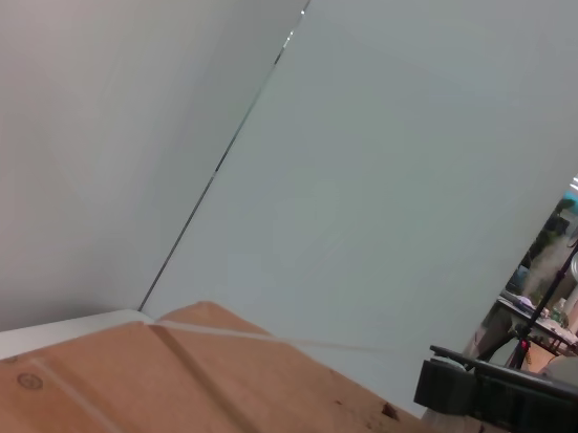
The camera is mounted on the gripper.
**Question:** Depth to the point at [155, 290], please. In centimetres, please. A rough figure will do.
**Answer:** The depth is 91 centimetres.

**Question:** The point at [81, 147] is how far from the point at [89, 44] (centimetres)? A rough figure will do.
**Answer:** approx 11 centimetres

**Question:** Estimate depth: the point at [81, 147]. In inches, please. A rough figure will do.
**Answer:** Roughly 27 inches from the viewpoint.

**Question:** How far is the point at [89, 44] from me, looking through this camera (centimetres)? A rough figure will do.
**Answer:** Its depth is about 64 centimetres.

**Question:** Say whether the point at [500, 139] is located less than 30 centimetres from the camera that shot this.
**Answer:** No.

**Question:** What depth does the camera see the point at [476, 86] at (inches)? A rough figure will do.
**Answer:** It's about 29 inches away.

